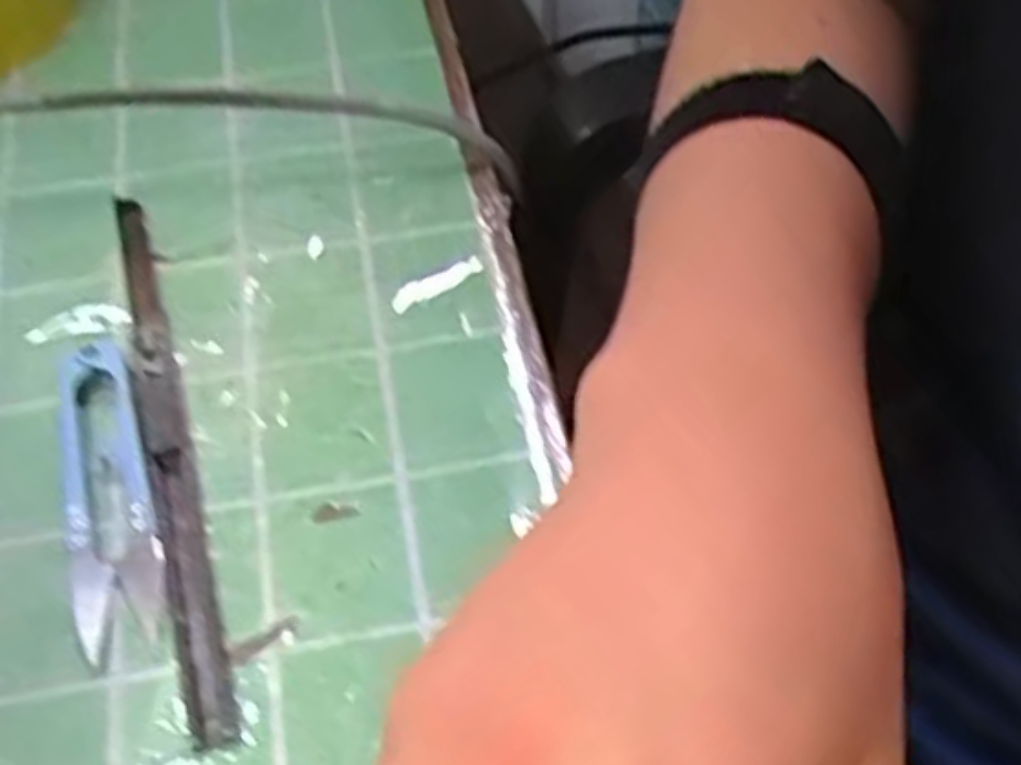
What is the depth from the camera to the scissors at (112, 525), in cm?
31.0
